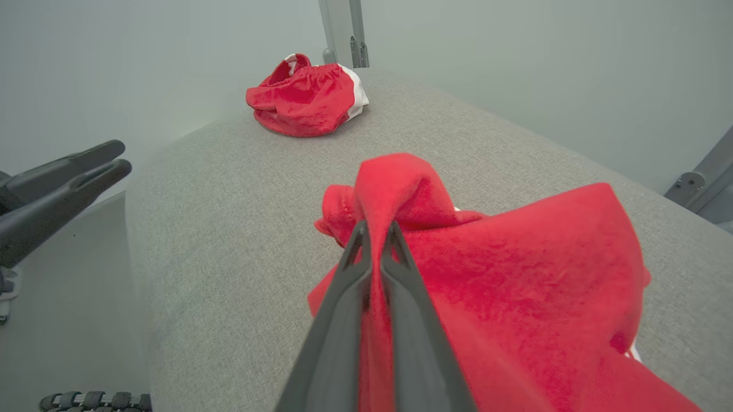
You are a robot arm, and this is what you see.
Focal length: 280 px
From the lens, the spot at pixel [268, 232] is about 290 mm away.
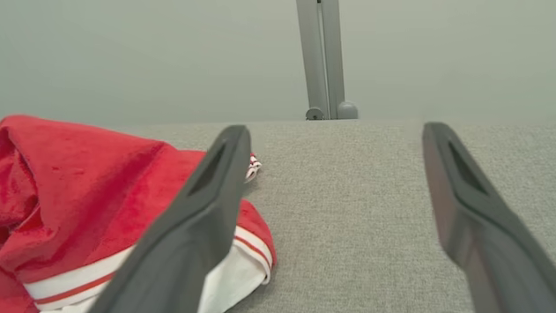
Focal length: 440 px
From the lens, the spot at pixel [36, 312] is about 283 mm away.
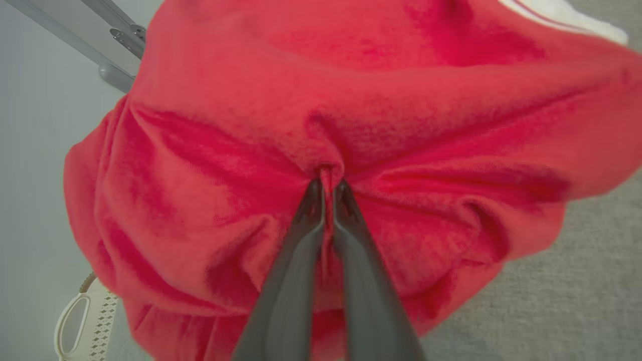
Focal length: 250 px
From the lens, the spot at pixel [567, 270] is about 98 mm away.
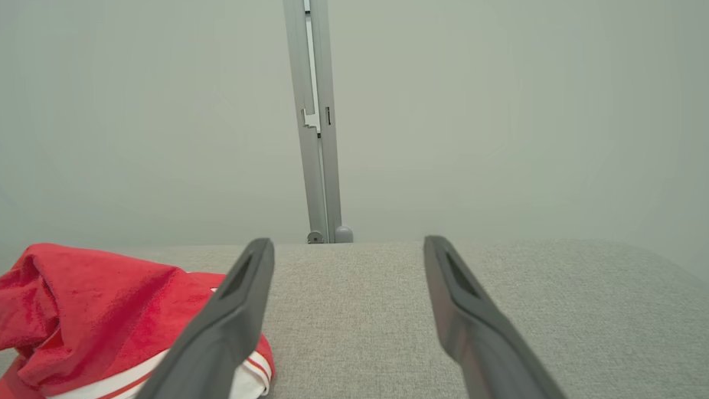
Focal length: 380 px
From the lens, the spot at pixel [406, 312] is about 346 mm away.
